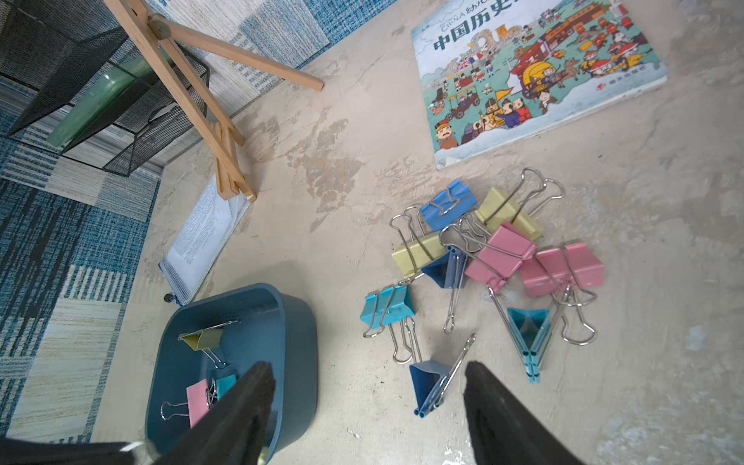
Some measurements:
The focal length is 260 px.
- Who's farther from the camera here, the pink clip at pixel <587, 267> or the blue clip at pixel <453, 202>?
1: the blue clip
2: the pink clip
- 1: the blue clip
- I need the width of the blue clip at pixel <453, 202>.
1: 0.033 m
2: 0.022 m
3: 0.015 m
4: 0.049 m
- 1: 0.033 m
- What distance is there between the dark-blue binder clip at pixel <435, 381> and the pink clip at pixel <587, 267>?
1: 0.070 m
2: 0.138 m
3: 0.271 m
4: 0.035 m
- 2: 0.138 m
